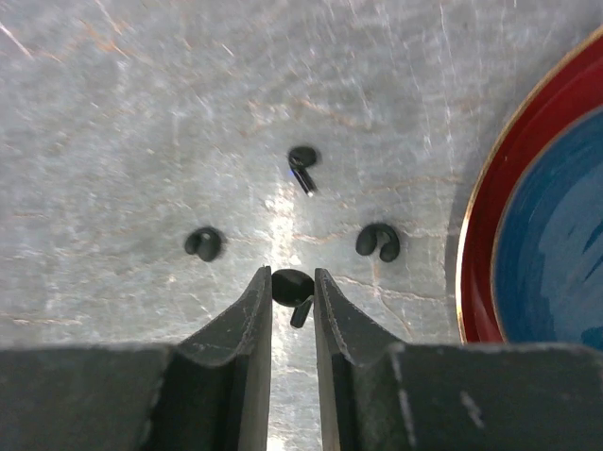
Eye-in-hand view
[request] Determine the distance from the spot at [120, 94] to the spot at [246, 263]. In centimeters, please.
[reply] 16 centimeters
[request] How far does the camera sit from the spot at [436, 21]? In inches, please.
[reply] 8 inches
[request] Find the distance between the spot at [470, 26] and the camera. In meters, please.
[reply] 0.21 meters
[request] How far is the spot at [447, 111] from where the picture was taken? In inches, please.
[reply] 8 inches
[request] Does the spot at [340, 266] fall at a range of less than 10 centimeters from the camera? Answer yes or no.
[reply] no
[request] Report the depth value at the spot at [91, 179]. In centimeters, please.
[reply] 29 centimeters
